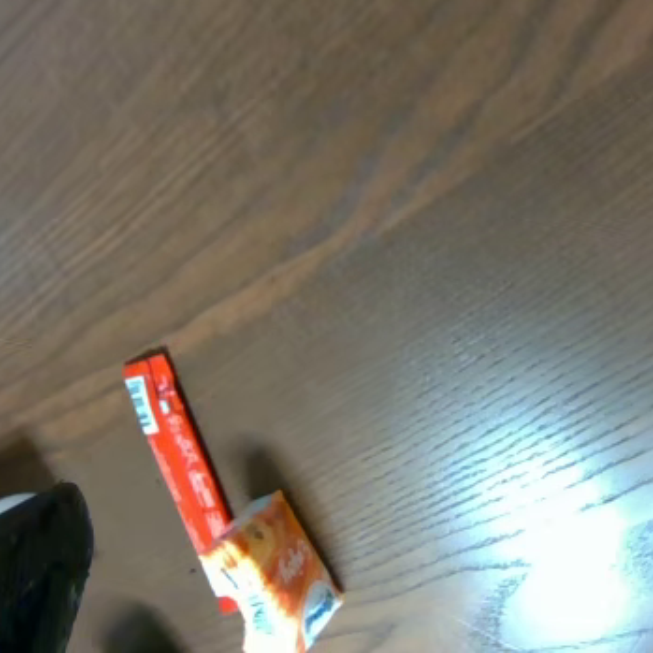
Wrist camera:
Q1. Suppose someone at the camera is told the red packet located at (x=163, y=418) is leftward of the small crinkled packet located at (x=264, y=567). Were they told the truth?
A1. Yes.

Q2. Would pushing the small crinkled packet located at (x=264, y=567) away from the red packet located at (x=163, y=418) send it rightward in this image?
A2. Yes.

